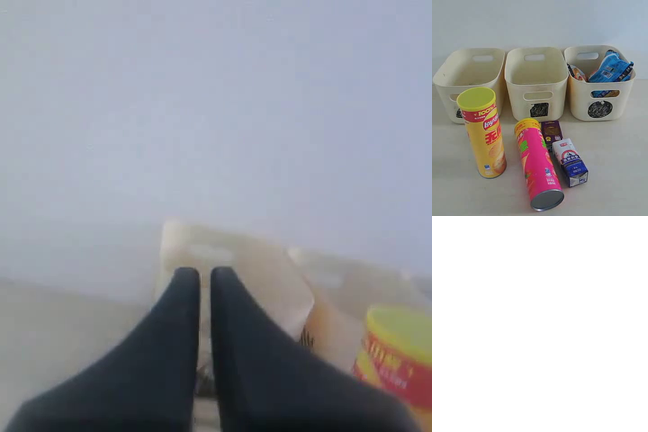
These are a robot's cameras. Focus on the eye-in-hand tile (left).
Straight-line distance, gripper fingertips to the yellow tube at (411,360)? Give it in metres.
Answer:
0.217
